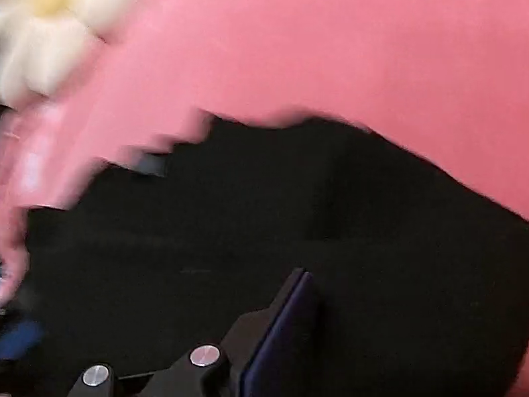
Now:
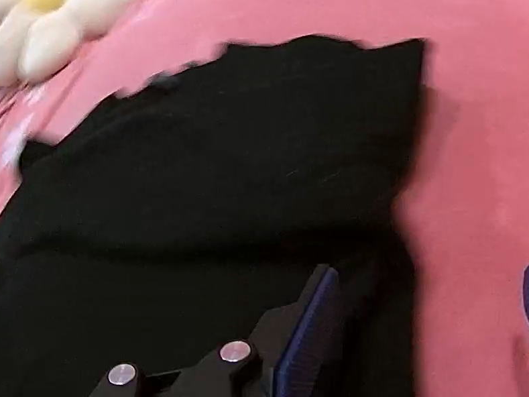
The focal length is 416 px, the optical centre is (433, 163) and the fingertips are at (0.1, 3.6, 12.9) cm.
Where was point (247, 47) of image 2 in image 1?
[234, 122]
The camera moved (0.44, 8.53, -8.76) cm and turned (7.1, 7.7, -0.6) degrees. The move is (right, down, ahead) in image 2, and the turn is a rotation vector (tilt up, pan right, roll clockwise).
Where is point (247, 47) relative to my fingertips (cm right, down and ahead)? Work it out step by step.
Same point in image 1: (234, 122)
Lens distortion: too large to triangulate
Depth ≈ 28.5 cm
Right of the camera ≈ -14.2 cm
Down from the camera ≈ -8.8 cm
Offset = (right, down, depth) - fingertips = (-14.2, -8.8, 28.5) - (0.1, 3.6, 12.9) = (-14.3, -12.4, 15.6) cm
Would closing now pinch that exact spot? no
